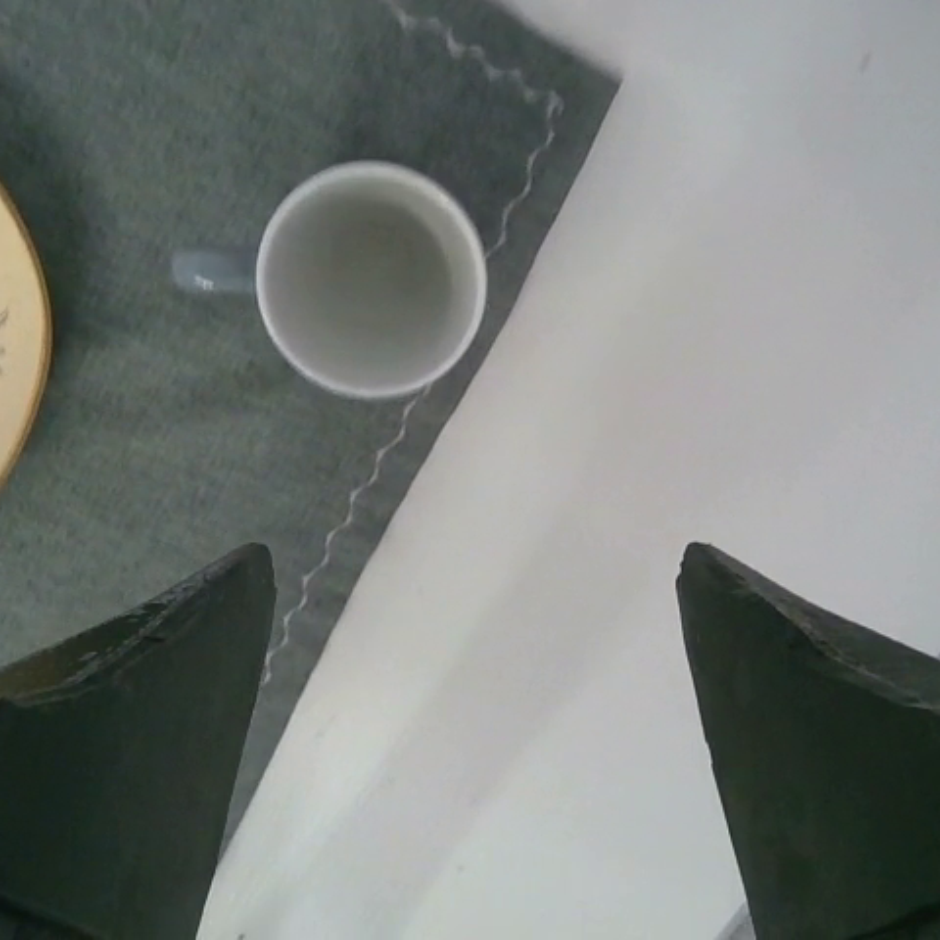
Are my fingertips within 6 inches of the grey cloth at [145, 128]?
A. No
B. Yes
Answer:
A.
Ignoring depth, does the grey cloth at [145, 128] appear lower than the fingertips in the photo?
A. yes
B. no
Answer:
B.
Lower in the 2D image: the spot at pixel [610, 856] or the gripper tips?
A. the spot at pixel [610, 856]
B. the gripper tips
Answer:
A.
